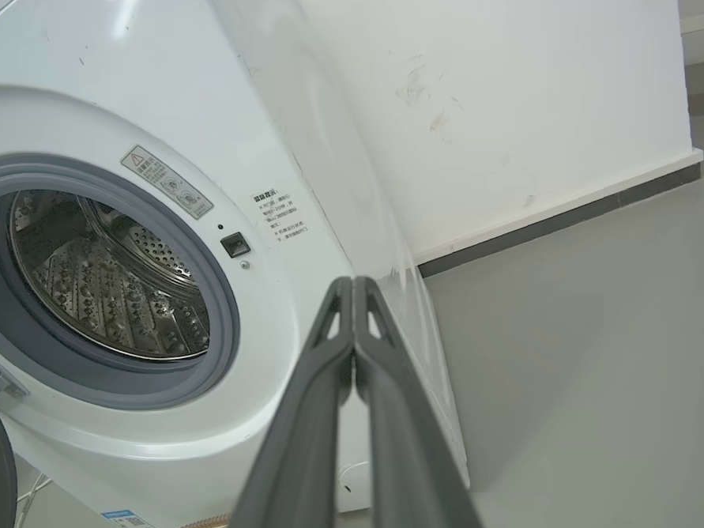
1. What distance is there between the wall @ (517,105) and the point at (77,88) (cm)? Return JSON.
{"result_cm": 83.7}
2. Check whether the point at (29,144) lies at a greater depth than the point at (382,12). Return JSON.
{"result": false}
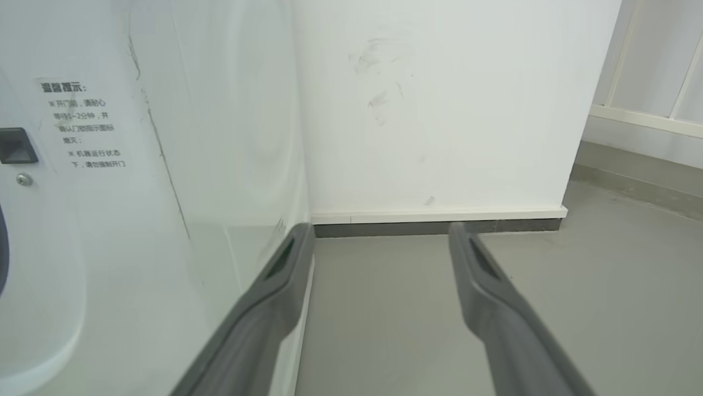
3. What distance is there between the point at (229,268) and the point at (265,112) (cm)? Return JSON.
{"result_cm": 22.2}
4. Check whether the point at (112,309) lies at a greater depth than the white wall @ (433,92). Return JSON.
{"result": false}
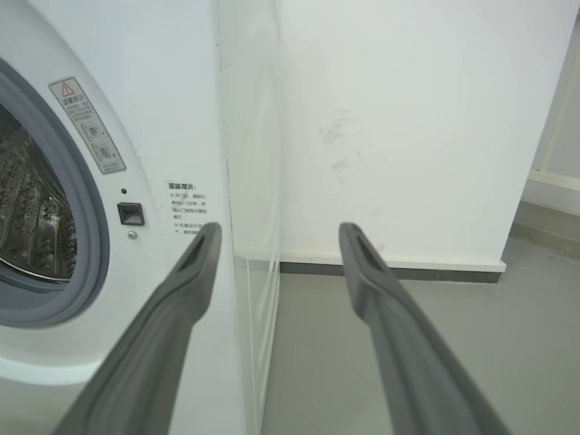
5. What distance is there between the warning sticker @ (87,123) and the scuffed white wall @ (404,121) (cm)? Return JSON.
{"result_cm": 75.1}
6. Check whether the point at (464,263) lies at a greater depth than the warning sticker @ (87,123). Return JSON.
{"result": true}
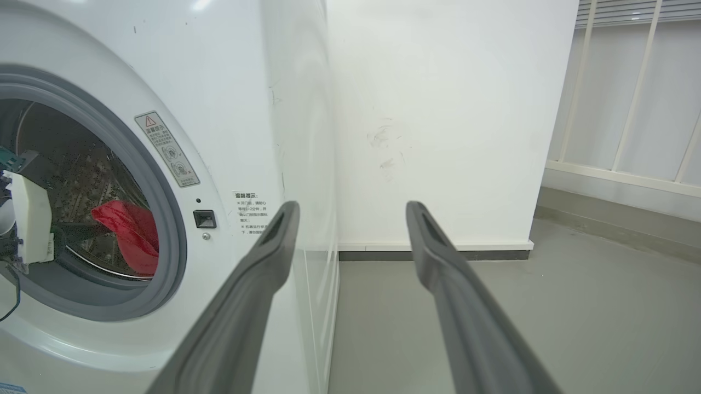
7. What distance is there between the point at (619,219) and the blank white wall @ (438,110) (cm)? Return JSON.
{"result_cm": 102.2}
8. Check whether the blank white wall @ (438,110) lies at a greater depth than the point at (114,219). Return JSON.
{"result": true}
